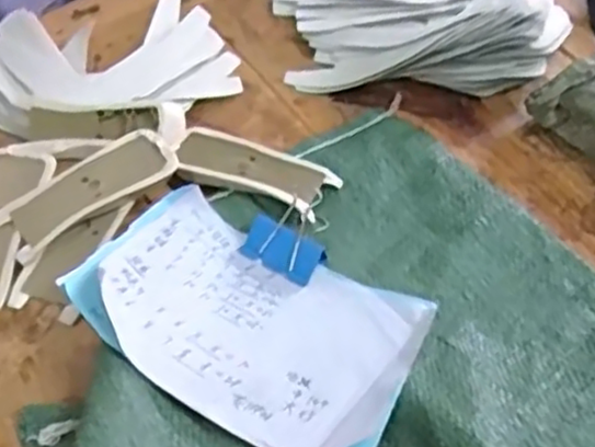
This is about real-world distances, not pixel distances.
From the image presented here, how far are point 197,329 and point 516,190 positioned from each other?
0.258 m

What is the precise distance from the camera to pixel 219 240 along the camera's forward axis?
48.5 cm

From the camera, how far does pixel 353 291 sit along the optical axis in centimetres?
46.6

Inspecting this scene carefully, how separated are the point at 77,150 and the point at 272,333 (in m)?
0.209

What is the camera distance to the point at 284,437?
1.257ft

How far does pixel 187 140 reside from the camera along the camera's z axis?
21.27 inches

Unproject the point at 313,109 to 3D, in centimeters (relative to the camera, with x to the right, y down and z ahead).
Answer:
(1.3, -9.2, 60.2)

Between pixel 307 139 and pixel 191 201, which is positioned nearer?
pixel 191 201

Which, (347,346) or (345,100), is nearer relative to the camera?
(347,346)

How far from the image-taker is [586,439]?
37.5cm

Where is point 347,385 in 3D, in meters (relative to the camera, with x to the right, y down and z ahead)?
(0.028, 0.089, 0.409)

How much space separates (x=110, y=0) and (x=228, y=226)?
0.787 metres

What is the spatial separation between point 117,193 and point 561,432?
299mm

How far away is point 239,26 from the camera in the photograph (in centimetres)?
67.5

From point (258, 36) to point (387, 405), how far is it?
0.390 metres

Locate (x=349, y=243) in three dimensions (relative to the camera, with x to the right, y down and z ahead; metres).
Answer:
(0.035, 0.014, 0.501)

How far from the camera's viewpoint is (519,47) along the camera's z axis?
0.601 m

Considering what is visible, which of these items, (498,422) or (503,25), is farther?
(503,25)

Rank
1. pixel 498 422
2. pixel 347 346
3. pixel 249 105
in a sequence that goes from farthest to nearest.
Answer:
pixel 249 105
pixel 347 346
pixel 498 422

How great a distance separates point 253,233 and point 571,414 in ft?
0.710

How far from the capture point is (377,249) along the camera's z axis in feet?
1.628

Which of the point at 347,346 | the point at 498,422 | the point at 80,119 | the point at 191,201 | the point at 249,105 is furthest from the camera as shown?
the point at 249,105

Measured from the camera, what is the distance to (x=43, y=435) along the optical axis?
390 mm
